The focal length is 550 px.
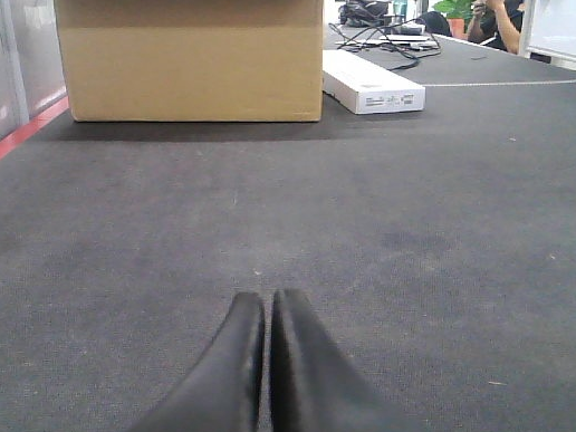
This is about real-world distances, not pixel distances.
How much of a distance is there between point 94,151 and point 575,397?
2.296 ft

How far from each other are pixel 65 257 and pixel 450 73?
1226mm

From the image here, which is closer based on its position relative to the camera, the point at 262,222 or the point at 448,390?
the point at 448,390

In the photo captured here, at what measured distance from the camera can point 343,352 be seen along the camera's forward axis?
400 millimetres

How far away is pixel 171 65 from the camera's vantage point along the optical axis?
94.0cm

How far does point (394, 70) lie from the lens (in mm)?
1522

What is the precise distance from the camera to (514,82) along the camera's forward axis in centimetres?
135.4

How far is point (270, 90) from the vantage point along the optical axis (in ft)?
3.176

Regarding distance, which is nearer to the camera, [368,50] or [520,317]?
[520,317]

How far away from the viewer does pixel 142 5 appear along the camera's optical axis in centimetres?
89.2

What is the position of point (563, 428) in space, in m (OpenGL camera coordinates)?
(0.161, -0.124, -0.340)

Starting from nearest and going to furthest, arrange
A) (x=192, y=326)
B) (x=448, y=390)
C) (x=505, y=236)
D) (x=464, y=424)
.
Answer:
(x=464, y=424) → (x=448, y=390) → (x=192, y=326) → (x=505, y=236)

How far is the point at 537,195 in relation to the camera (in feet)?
2.217

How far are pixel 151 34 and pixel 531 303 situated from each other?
0.729 metres

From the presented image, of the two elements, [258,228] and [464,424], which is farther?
[258,228]

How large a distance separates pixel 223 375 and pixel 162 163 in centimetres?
72.5

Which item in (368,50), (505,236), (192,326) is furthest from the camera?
(368,50)

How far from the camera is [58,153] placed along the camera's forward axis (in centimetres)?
82.3

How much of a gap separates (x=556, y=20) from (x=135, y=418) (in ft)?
5.574

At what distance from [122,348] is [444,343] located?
0.233m

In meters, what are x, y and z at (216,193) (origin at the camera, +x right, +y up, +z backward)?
(-0.089, 0.028, -0.676)

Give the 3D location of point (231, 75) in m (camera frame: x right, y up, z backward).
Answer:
(-0.099, 0.246, -0.953)

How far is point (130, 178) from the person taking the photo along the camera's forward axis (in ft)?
2.380
